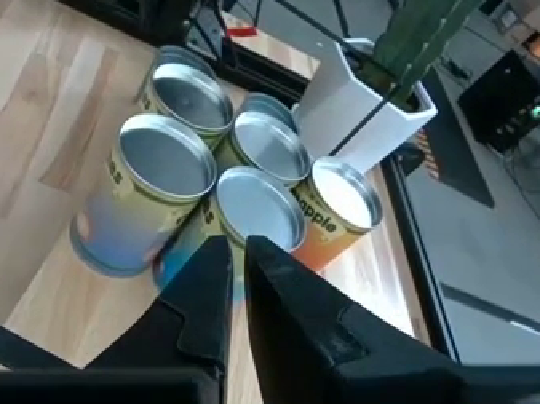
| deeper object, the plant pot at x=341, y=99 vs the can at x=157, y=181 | plant pot |
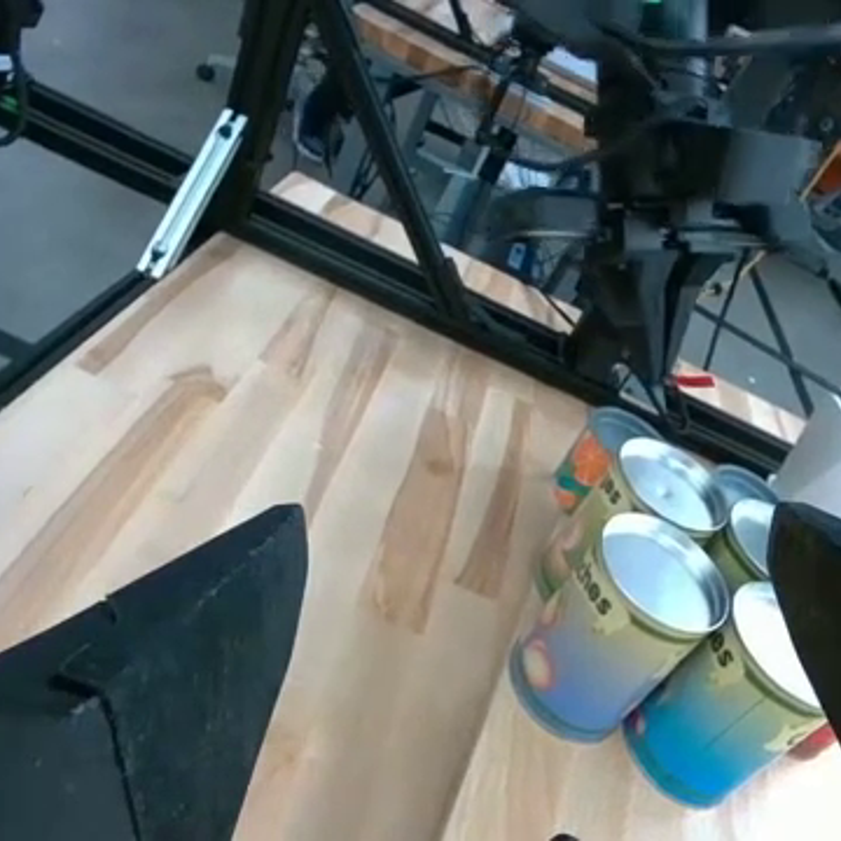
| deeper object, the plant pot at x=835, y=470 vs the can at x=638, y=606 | plant pot |
